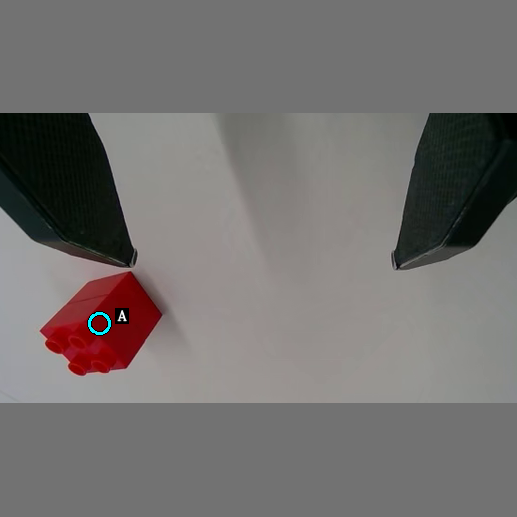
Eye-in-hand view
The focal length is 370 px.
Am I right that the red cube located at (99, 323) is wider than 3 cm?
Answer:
yes
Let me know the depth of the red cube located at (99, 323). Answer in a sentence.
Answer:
The distance from the camera to the red cube located at (99, 323) comes out to 16.6 cm.
